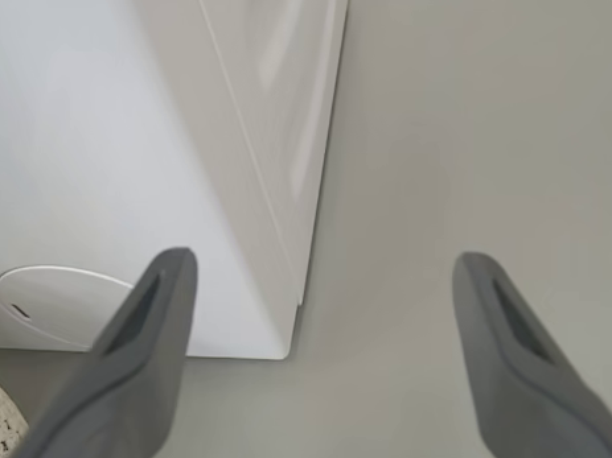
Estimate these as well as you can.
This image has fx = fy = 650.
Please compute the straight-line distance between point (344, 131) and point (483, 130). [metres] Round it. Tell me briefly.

approx 0.11 m

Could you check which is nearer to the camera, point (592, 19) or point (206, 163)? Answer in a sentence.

Point (206, 163) is closer to the camera.

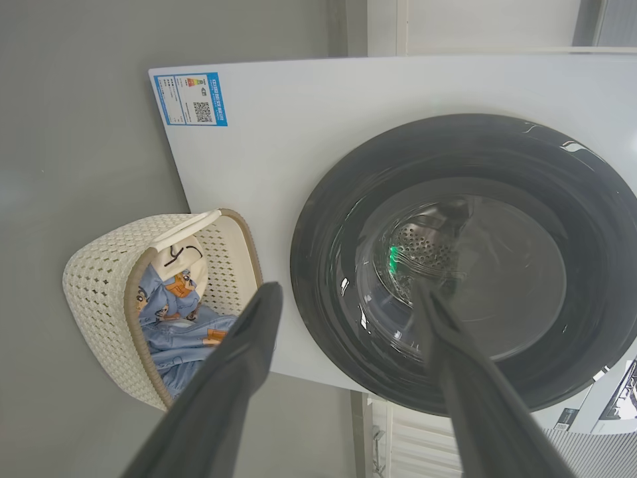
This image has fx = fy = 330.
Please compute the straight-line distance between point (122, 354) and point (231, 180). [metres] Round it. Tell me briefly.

approx 0.26 m

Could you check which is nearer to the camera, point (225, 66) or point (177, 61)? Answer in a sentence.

Point (225, 66) is closer to the camera.

